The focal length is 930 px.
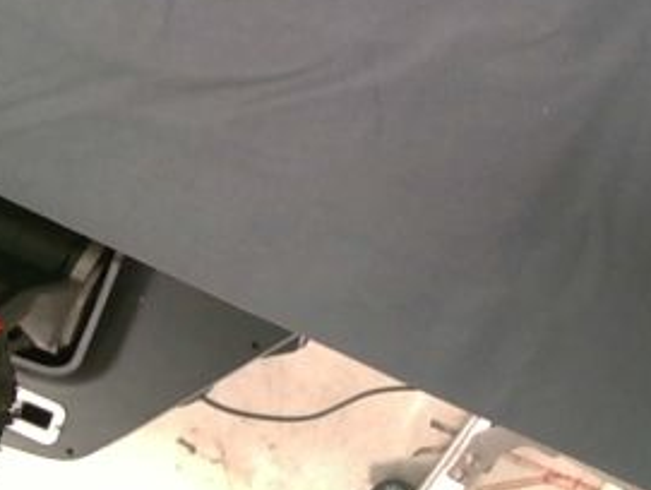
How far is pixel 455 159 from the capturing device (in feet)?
1.012

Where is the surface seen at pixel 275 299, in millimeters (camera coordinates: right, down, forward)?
(-18, 18, 337)

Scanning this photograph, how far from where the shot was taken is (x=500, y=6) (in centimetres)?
28.7

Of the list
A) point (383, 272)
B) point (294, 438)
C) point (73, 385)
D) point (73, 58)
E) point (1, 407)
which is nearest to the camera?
point (1, 407)

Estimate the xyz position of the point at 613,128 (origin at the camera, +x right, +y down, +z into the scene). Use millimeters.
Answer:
(96, -38, 299)

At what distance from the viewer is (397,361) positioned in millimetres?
343

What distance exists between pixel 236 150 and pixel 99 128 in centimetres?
4.7

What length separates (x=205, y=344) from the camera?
0.985 m

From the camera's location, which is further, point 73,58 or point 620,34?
point 73,58

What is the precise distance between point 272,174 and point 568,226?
0.103 m

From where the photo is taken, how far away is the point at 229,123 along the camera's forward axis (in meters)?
0.312

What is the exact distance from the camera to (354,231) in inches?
12.72

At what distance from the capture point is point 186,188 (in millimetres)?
323

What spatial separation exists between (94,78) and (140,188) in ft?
0.136

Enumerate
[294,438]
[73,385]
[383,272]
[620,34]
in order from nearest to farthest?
[620,34], [383,272], [73,385], [294,438]

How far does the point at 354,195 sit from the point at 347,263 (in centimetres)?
2.5

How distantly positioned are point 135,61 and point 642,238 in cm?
18.2

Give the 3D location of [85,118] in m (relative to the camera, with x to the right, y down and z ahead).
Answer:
(-0.081, -0.043, 0.316)

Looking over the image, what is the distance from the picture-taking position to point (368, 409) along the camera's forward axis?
1.294 metres

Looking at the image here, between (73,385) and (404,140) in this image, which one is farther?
(73,385)

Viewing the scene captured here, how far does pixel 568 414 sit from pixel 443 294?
0.066 metres

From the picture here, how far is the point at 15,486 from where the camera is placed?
1.403 metres

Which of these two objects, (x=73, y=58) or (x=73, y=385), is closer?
(x=73, y=58)
